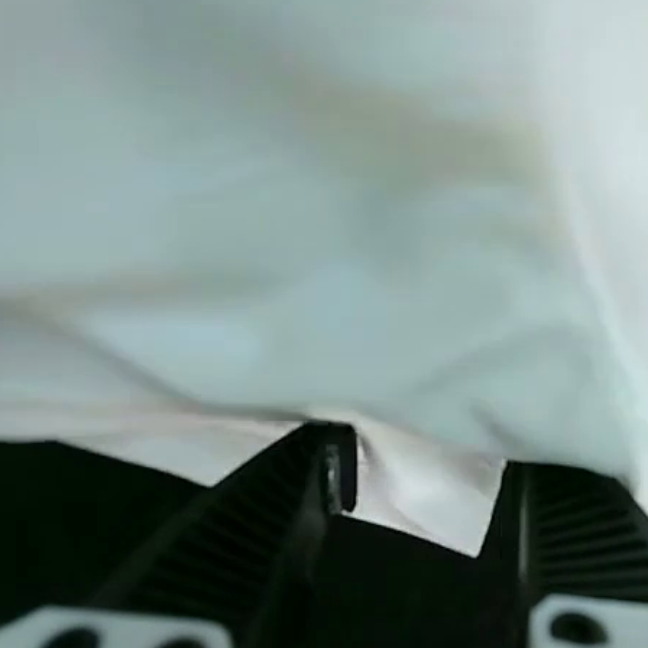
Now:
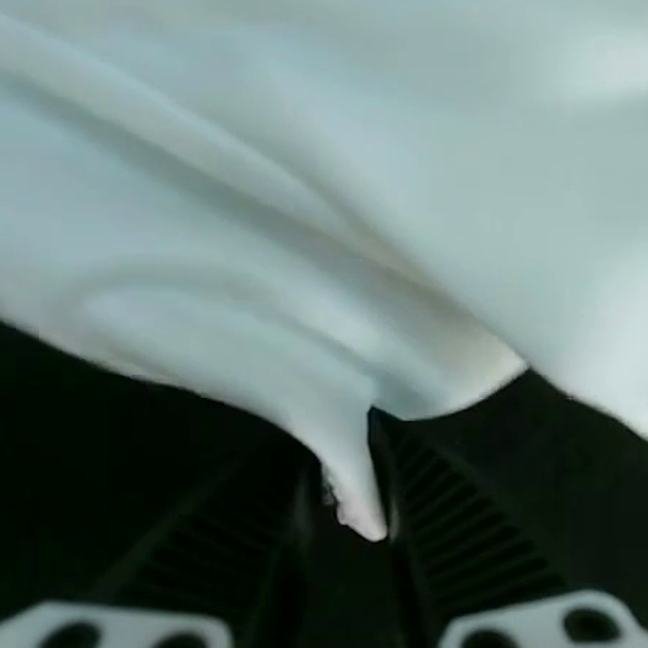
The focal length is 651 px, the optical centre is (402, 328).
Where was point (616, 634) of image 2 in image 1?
on the gripper
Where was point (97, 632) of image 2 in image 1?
on the gripper
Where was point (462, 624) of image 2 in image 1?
on the gripper
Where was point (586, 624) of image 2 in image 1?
on the gripper
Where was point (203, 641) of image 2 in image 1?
on the gripper
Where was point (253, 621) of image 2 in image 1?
on the gripper
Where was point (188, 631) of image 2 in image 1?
on the gripper
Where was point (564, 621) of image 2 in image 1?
on the gripper
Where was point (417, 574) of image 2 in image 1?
on the gripper
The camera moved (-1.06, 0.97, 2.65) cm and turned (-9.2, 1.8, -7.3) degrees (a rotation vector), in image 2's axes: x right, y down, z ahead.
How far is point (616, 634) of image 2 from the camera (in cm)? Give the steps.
Match in image 1: it moves with the camera, so can't triangulate
Depth ≈ 8.8 cm
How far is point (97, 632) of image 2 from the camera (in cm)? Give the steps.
Match in image 1: it moves with the camera, so can't triangulate
Depth ≈ 8.6 cm
